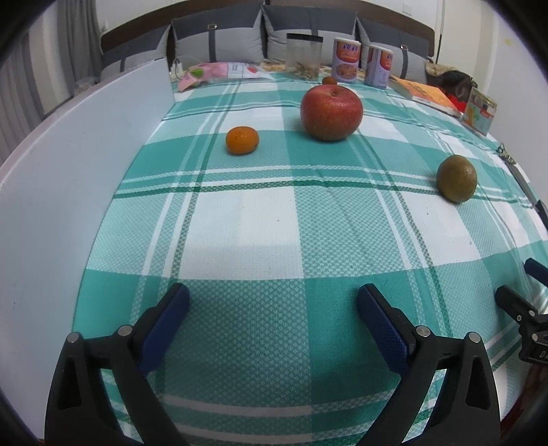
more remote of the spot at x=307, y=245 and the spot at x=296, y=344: spot at x=307, y=245
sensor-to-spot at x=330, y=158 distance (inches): 7.5
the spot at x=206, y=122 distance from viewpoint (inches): 9.8
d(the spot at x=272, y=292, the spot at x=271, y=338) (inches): 1.0
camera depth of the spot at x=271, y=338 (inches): 3.8
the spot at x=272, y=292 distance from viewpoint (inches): 4.4
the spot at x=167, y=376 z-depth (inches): 3.2
